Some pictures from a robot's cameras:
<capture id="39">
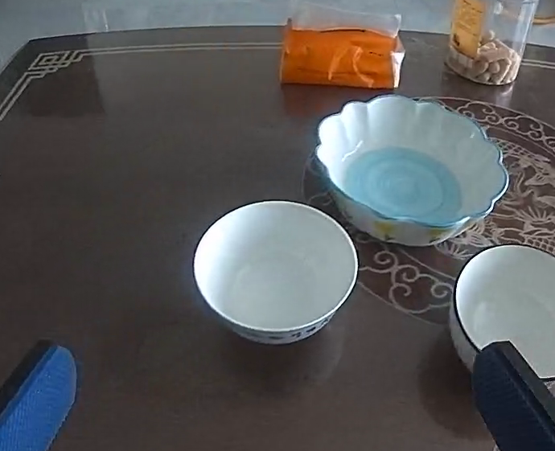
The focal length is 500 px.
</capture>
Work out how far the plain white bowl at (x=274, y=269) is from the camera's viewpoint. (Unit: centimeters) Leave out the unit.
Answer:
37.5
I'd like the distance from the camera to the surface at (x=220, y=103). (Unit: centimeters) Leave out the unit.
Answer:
56.8
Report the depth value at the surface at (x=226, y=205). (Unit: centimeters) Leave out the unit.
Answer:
45.6
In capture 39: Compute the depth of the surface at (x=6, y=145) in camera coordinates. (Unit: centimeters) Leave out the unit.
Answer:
52.5
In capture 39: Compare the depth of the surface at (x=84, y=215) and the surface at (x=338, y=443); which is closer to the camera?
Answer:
surface at (x=338, y=443)
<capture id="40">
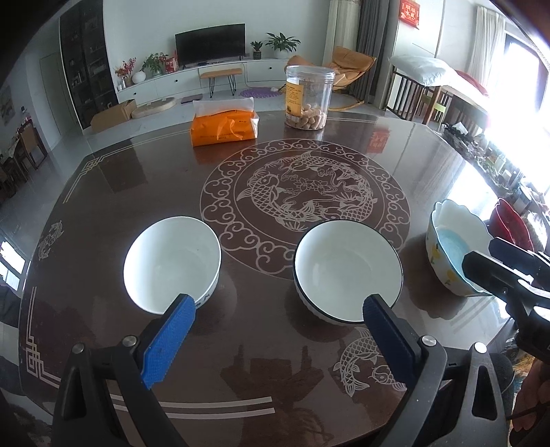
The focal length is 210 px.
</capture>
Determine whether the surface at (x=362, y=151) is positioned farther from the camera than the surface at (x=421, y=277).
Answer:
Yep.
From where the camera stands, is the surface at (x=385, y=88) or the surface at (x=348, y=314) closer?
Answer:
surface at (x=348, y=314)
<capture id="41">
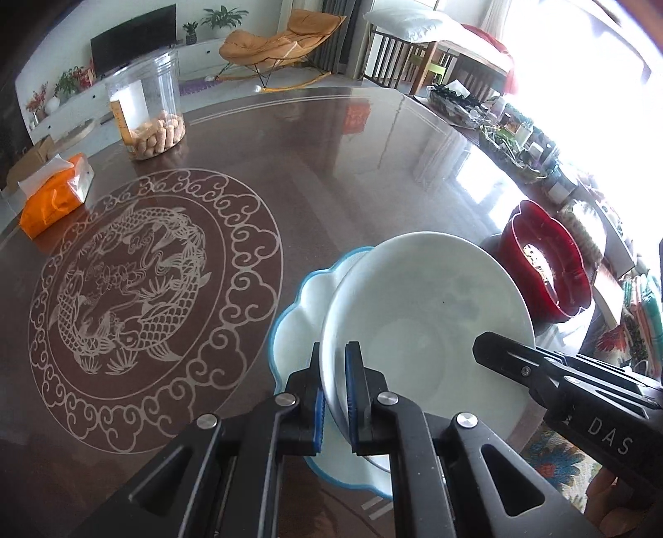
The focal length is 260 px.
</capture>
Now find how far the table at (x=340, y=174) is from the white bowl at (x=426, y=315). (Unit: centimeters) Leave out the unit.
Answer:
23.1
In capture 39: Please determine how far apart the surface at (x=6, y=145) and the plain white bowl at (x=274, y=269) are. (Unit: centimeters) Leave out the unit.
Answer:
37.8
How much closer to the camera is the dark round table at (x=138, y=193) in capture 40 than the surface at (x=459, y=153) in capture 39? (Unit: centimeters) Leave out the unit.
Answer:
13.4
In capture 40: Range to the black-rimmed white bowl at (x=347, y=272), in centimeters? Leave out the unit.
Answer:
22.2
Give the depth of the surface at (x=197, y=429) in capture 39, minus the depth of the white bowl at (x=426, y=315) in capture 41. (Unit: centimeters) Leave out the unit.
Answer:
17.3
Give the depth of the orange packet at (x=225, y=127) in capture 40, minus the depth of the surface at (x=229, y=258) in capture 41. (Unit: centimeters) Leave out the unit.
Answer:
17.2
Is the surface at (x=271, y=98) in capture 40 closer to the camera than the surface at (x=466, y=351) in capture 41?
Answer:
Nope.
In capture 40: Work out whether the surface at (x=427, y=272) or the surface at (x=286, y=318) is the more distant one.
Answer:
surface at (x=427, y=272)
